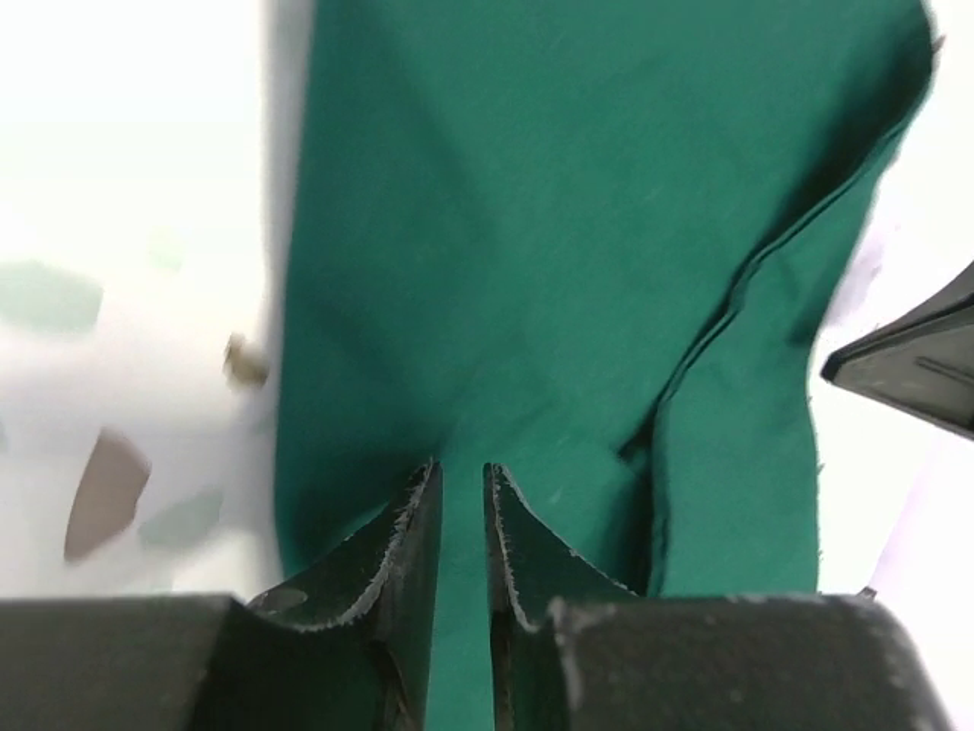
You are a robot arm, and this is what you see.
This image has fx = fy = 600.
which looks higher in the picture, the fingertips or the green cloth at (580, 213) the green cloth at (580, 213)
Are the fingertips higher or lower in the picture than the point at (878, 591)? higher
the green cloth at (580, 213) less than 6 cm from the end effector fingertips no
